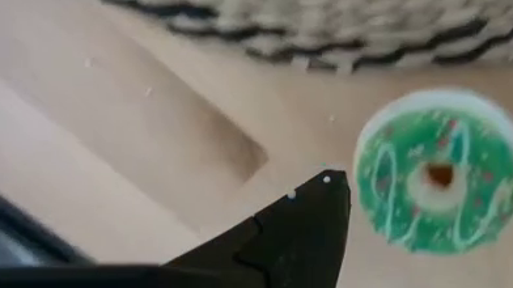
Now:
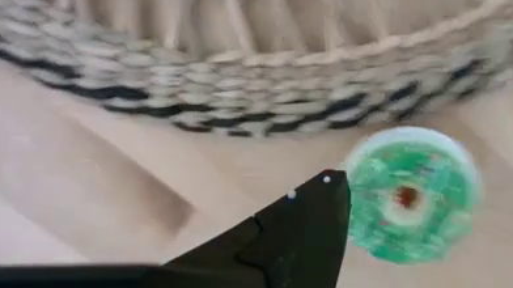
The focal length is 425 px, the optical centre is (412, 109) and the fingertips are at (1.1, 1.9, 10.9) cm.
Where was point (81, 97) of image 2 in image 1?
[142, 15]
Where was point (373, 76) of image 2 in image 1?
out of view
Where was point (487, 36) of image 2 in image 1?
out of view
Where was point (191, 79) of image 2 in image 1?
out of view
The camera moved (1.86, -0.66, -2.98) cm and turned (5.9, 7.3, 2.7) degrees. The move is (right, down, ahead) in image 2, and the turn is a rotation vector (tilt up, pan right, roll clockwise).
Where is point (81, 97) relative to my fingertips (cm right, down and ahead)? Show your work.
Match in image 1: (142, 15)
Lens distortion: small
Without the rotation = (142, 15) rotated by (-5.9, -7.3, -2.7) degrees = (61, 68)
Parallax in y = 68 - 97 = -29 px
Pixels from centre = 68 - 109 = -41 px
Depth = (focal length × move down - pixels from centre × move ahead) / parallax = (425 × (-0.66) - (-41) × (-2.98)) / (-29) = (-280.5 - 122.18) / (-29) = -402.68 / (-29) = 13.9 cm
Right of the camera ≈ -11.0 cm
Down from the camera ≈ -0.4 cm
From the fingertips = (right, down, depth) - fingertips = (-11.0, -0.4, 13.9) - (1.1, 1.9, 10.9) = (-12.1, -2.3, 3.0) cm
Would closing now pinch that exact spot? no
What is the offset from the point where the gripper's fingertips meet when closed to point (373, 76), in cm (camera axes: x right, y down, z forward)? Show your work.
Match in image 1: out of view, so can't triangulate
Estimated depth ≈ 13.3 cm
Right of the camera = (x - centre x) × depth / focal length = (373 - 412) × 13.3 / 425 = -1.2 cm
Down from the camera = (y - centre y) × depth / focal length = (76 - 109) × 13.3 / 425 = -1.0 cm
From the fingertips = (right, down, depth) - fingertips = (-1.2, -1.0, 13.3) - (1.1, 1.9, 10.9) = (-2.3, -2.9, 2.4) cm
Would closing now pinch that exact spot? no
